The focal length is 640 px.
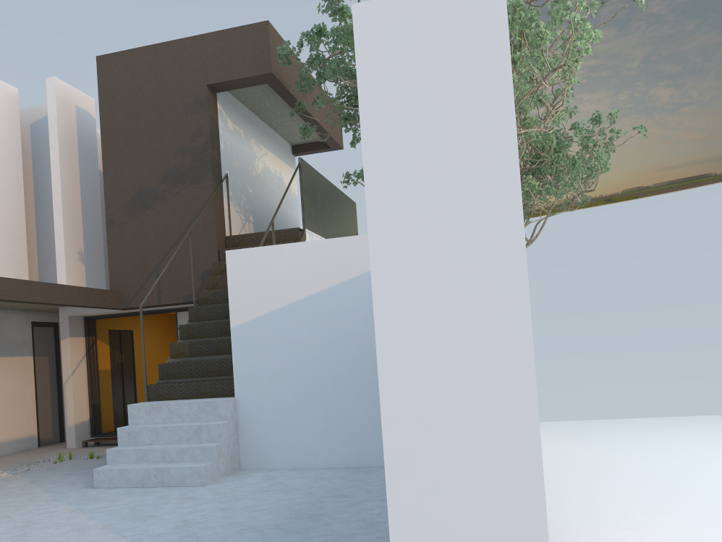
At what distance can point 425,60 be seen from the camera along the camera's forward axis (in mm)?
2088

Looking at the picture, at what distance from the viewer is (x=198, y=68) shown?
30.6 feet

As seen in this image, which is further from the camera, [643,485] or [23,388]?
[23,388]

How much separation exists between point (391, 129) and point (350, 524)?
111 inches

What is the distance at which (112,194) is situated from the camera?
31.1 ft

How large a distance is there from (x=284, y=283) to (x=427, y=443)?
15.1 feet

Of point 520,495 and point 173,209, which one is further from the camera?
point 173,209

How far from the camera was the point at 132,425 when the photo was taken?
643 centimetres

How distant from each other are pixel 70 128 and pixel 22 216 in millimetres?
1604

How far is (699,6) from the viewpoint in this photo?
56.4 feet

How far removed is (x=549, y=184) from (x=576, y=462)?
6.25 m

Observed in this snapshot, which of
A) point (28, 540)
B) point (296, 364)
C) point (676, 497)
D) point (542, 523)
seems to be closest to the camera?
point (542, 523)

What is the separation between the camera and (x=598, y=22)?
61.7 ft

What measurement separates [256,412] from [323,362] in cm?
88

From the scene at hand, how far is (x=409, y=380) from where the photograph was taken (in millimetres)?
1992

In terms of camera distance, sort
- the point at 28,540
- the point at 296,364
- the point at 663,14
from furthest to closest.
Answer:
the point at 663,14, the point at 296,364, the point at 28,540

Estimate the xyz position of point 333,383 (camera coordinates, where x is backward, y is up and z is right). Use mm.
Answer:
(-6193, -1106, -273)

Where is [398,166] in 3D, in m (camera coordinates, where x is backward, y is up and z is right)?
(-2.07, 0.33, 0.12)

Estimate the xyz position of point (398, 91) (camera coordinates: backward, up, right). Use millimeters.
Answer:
(-2099, 568, 121)

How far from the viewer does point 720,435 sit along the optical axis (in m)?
10.7

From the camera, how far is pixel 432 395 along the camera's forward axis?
1970 millimetres

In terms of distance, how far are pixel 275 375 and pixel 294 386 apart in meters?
0.22
